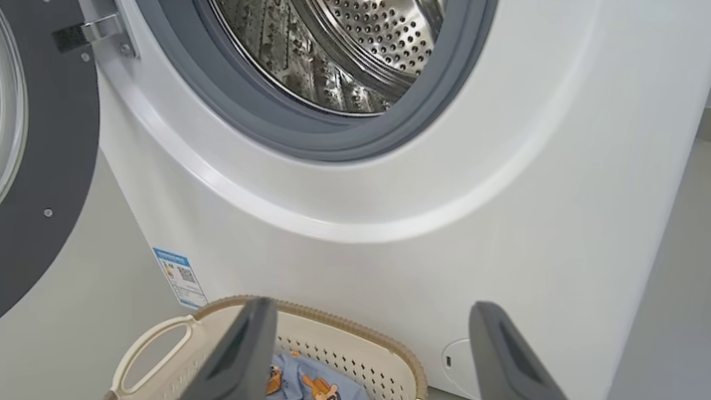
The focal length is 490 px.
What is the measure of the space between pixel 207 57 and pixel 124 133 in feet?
0.496

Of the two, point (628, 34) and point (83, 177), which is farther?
point (83, 177)

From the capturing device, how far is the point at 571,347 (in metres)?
0.402

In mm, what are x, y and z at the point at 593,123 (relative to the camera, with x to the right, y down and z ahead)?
(143, -45, 298)

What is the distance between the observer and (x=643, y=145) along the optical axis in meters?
0.290

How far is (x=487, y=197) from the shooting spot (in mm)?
364

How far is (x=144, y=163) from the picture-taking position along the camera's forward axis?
21.52 inches

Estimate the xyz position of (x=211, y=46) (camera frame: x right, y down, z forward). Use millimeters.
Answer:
(-133, -141, 463)

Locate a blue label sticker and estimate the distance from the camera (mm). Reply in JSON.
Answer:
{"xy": [177, 275], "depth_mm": 663}

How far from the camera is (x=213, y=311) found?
52.8cm

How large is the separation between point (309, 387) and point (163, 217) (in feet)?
0.906

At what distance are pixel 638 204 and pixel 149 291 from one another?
0.697 metres

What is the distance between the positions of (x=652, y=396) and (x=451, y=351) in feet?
0.781

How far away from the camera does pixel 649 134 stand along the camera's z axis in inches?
11.23

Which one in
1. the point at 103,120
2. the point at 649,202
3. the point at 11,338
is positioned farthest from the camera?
the point at 11,338

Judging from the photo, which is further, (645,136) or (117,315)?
(117,315)

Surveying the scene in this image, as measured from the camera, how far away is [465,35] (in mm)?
321

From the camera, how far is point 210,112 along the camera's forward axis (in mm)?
474
